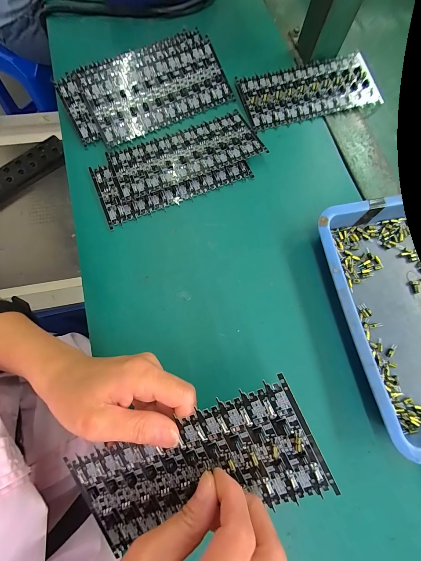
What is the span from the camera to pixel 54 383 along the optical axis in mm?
164

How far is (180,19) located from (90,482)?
55.0 centimetres

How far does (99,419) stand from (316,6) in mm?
470

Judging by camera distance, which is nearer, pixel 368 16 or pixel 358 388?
pixel 358 388

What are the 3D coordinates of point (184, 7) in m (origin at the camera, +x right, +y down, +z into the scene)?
(-0.036, -0.382, 0.343)

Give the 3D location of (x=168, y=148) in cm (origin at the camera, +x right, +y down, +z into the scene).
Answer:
(-4.8, -15.0, 27.8)

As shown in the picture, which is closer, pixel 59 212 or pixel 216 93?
pixel 216 93

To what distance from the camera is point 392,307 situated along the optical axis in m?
0.232

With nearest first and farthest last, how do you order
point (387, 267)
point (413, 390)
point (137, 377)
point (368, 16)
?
point (137, 377) → point (413, 390) → point (387, 267) → point (368, 16)

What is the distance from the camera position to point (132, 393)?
15.4 cm

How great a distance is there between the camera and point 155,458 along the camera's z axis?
164 millimetres

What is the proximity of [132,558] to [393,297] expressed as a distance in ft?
0.892

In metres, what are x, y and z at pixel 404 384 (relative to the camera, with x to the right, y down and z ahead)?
(0.170, 0.091, 0.215)

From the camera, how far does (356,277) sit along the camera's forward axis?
0.780 feet

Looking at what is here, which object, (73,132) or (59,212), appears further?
(59,212)

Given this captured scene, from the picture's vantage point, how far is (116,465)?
0.169 metres

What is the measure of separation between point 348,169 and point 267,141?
9.8cm

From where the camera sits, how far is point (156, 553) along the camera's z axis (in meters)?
0.122

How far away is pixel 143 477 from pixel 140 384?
0.072 meters

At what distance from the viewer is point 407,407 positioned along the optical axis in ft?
0.684

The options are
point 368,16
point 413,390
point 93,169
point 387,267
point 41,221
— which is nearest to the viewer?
point 413,390

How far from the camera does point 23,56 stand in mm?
706

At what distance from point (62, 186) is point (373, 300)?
0.557 metres
